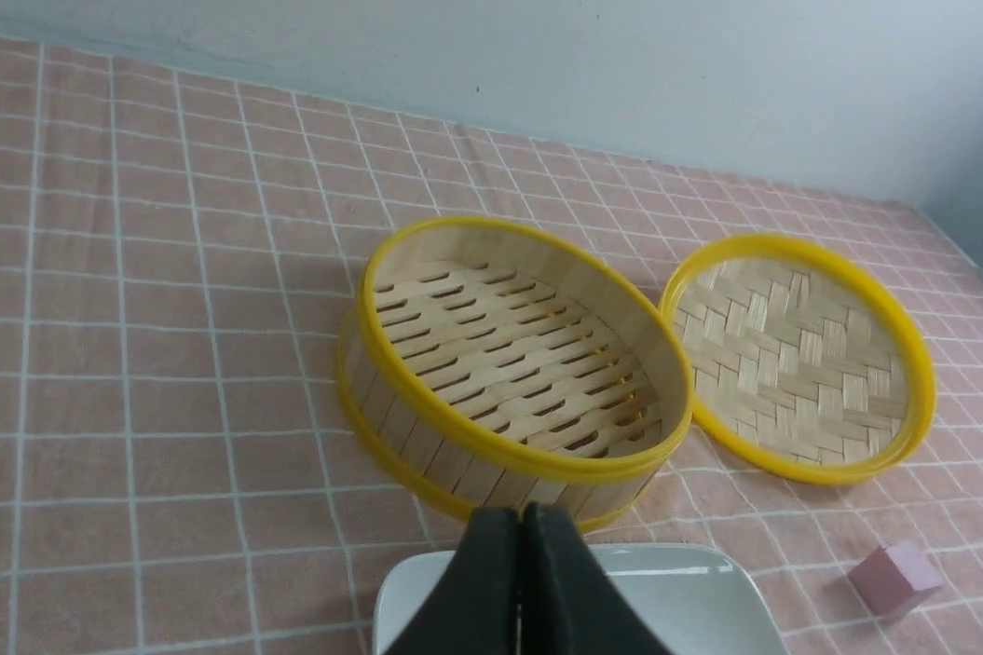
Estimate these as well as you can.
The breadth of the pink-purple cube near (895,579) is about 4.9 cm.
The pink-purple cube near (895,579) appears at a camera distance of 53.4 cm.
